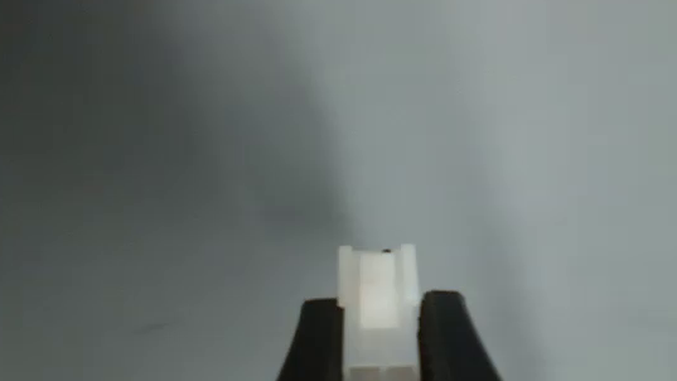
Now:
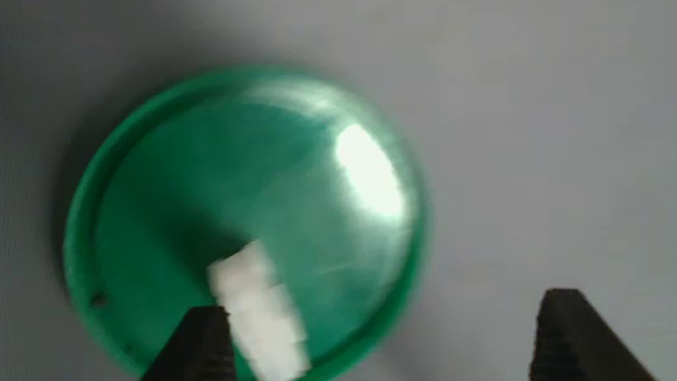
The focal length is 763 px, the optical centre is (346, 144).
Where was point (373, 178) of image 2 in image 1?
out of view
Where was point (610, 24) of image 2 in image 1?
out of view
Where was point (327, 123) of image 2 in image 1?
out of view
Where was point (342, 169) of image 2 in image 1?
out of view
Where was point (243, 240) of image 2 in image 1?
out of view
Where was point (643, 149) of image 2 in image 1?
out of view
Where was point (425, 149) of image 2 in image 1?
out of view
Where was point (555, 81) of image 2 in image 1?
out of view
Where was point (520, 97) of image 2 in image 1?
out of view
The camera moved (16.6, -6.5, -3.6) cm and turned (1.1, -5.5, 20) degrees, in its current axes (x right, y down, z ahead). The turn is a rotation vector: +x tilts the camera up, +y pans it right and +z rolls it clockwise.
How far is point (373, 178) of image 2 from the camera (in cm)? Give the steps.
Same point in image 1: out of view, so can't triangulate
Depth ≈ 19.6 cm
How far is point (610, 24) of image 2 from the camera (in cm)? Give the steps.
Same point in image 1: out of view, so can't triangulate
Depth ≈ 19.7 cm
